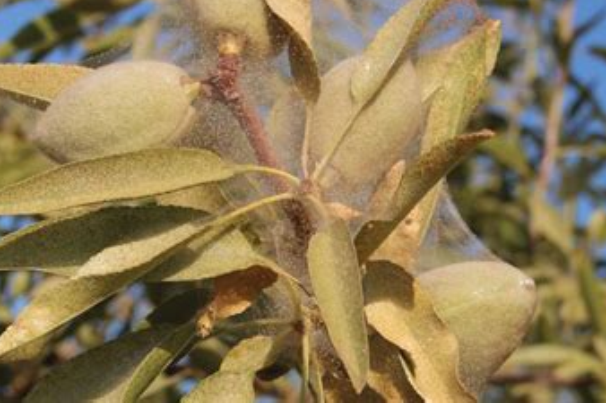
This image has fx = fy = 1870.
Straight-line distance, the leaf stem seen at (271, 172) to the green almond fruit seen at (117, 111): 3.5cm.
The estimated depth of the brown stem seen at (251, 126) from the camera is 40.2cm.
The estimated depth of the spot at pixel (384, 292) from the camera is 39.2cm.
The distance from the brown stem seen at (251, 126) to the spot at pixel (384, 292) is 4.6cm.
